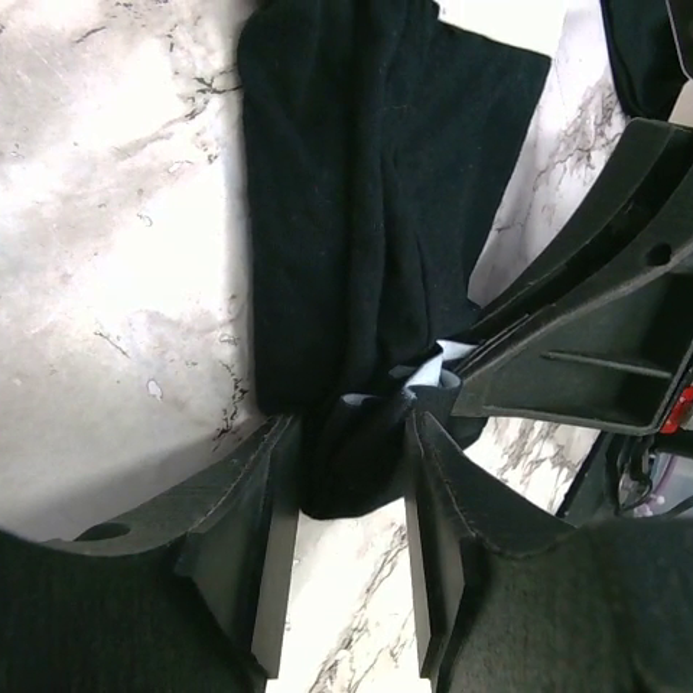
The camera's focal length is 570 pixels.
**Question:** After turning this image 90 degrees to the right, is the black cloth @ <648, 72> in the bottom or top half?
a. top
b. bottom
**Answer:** b

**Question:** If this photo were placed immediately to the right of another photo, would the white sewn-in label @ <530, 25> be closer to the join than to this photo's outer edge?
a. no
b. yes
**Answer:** a

